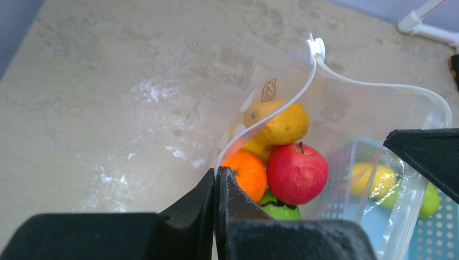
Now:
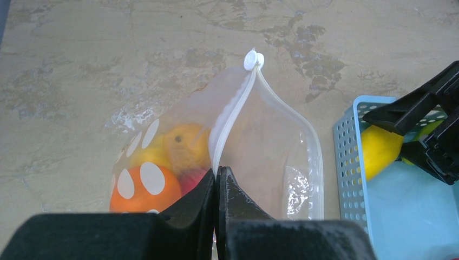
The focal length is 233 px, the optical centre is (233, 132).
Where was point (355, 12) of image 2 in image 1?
[373, 63]
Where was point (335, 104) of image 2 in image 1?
[336, 136]
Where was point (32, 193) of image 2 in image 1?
[47, 129]
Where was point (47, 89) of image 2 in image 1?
[87, 39]
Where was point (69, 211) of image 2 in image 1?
[77, 156]
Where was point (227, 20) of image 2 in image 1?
[265, 33]
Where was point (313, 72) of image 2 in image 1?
[324, 102]
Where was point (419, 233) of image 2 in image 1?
out of view
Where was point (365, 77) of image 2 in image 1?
[366, 121]
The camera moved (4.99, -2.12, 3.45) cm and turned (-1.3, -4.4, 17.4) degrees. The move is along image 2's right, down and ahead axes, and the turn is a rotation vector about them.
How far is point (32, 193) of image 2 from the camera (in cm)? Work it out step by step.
Same point in image 1: (47, 129)
Lens distortion: small
Corrected for the turn = (47, 129) rotated by (1.3, 4.4, -17.4) degrees = (81, 174)
Disparity in x = 81 - 32 = 49 px
Pixels from centre = 81 - 233 = -152 px
Depth = (focal length · move right - pixels from centre · move ahead) / disparity = (233 · 4.99 - (-152) · 3.45) / 49 = (1162.67 - (-524.4)) / 49 = 1687.07 / 49 = 34.4 cm
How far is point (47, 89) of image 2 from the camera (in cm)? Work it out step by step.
Same point in image 1: (87, 39)
Lens distortion: small
Corrected for the turn = (87, 39) rotated by (1.3, 4.4, -17.4) degrees = (89, 81)
Disparity in x = 89 - 47 = 42 px
Pixels from centre = 89 - 233 = -144 px
Depth = (focal length · move right - pixels from centre · move ahead) / disparity = (233 · 4.99 - (-144) · 3.45) / 42 = (1162.67 - (-496.8)) / 42 = 1659.47 / 42 = 39.5 cm
